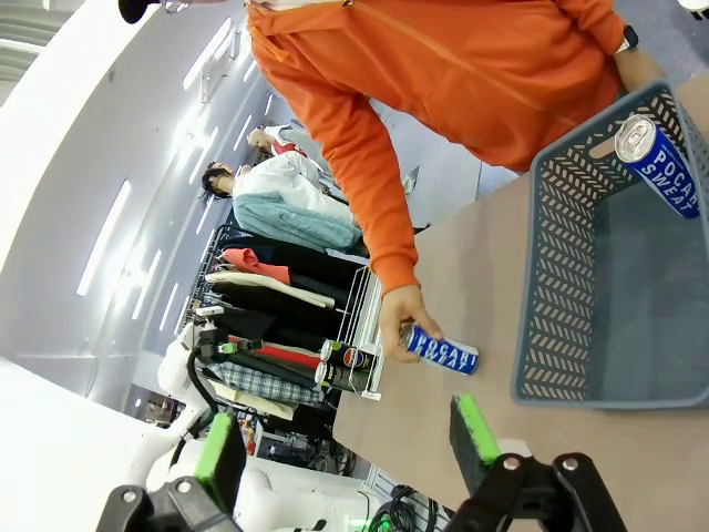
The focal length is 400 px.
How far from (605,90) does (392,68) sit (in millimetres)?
336

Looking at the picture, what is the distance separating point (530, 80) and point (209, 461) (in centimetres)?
58.2

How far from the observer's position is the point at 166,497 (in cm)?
8.5

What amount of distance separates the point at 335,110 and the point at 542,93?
1.094 ft

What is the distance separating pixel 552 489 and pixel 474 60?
0.538 meters

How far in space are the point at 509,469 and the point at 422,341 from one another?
0.525m

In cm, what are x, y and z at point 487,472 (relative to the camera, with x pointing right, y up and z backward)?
(3.8, -5.3, -9.7)

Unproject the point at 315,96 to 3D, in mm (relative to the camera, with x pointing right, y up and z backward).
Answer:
(-55, 299, -621)

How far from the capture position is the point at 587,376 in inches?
16.68

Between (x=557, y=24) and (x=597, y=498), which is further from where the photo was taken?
(x=557, y=24)

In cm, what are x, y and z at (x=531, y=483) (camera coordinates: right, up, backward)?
(4.8, -5.4, -9.0)

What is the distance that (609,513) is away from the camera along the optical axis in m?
0.072

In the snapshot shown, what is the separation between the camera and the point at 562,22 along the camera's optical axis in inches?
16.44

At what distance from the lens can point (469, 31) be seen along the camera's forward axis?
451 mm

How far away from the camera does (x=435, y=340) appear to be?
0.602 m

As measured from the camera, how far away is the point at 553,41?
43.6cm

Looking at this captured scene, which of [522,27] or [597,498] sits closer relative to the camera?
[597,498]

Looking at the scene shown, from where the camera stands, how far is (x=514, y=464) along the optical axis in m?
0.094

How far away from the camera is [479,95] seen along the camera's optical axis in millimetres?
524

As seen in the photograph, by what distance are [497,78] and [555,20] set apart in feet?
0.410
